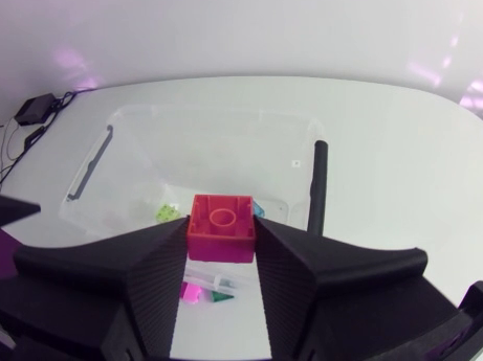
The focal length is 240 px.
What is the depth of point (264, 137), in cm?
27.9
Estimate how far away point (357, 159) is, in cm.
39.4
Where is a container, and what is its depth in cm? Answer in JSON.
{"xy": [212, 131], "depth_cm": 30.0}
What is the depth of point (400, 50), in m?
0.414
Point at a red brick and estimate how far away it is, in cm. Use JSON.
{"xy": [220, 227], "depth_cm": 10.2}
